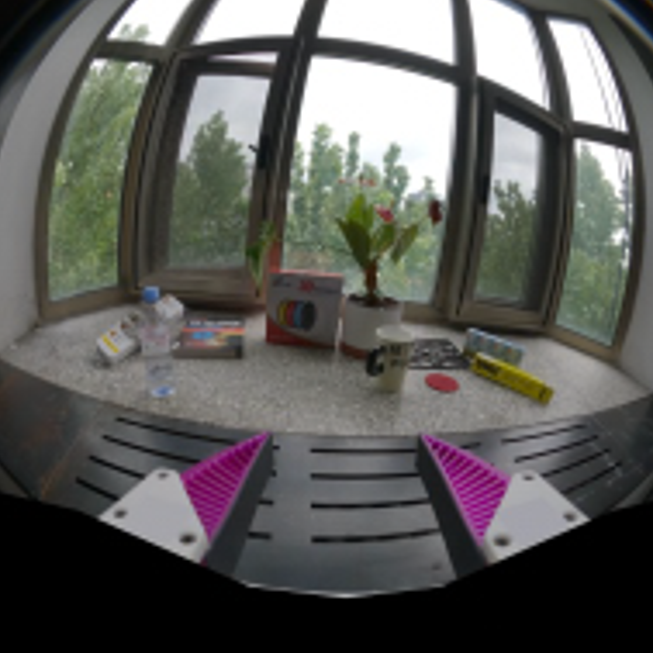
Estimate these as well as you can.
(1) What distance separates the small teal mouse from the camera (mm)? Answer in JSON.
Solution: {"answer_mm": null}
